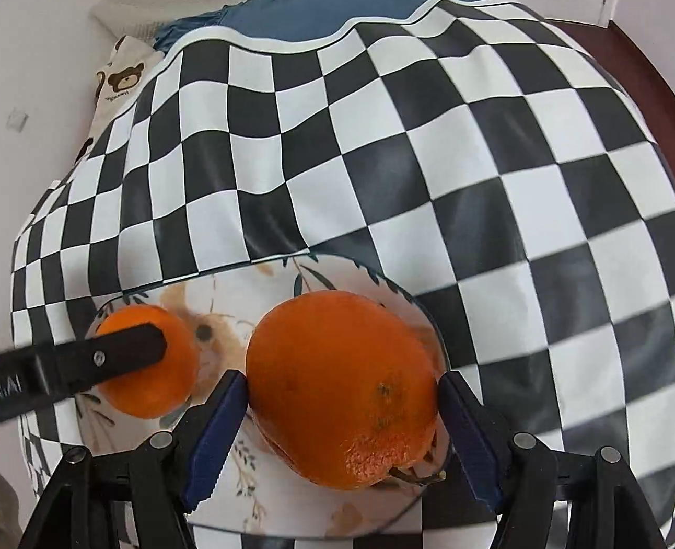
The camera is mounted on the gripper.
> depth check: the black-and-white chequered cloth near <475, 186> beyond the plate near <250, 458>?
No.
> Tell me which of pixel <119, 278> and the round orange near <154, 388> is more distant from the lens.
Pixel <119, 278>.
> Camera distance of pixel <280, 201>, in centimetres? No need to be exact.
Around 20 centimetres.
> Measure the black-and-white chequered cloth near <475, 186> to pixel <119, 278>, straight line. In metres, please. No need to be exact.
Around 0.26 metres.
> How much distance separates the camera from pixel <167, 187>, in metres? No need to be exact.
Around 0.19 metres.
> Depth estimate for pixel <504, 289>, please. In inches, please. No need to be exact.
Around 6 inches.
